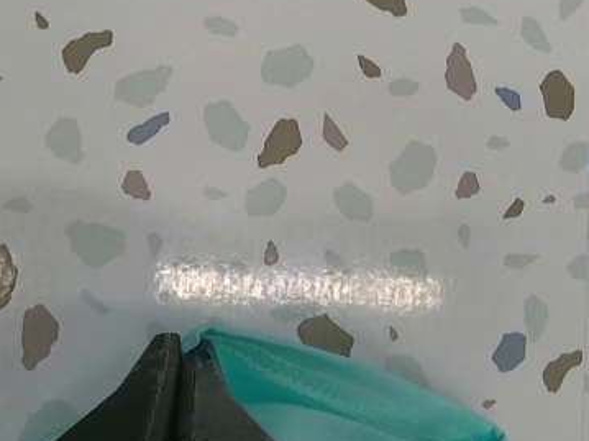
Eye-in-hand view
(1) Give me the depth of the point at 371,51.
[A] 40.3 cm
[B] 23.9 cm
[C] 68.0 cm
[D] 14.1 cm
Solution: [B]
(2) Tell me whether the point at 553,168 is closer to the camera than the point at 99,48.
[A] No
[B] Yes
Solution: [A]
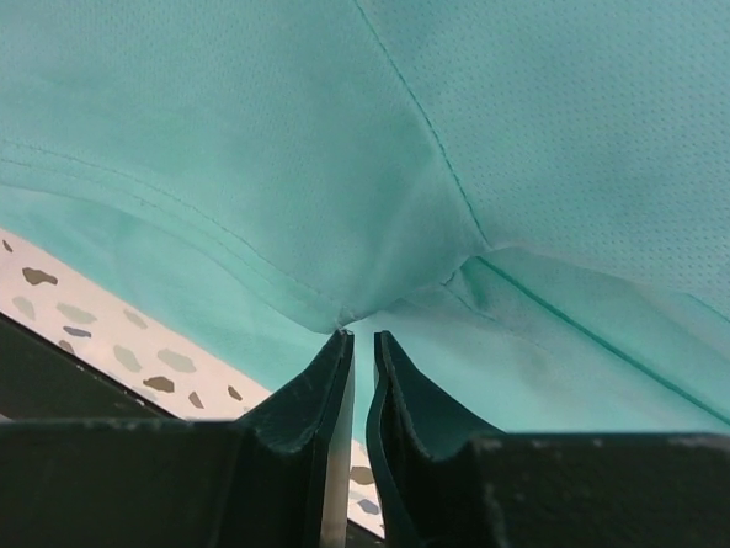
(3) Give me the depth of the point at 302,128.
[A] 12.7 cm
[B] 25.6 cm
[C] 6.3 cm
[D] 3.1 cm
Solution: [A]
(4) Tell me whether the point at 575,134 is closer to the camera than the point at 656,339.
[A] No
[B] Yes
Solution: [B]
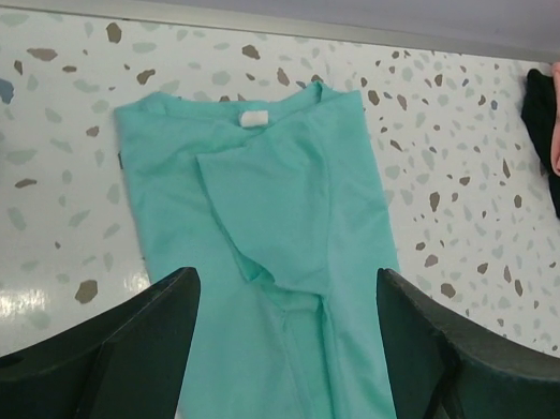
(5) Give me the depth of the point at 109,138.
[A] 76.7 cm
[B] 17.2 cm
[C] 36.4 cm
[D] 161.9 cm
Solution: [C]
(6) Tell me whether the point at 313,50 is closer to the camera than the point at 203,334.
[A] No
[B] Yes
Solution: [A]
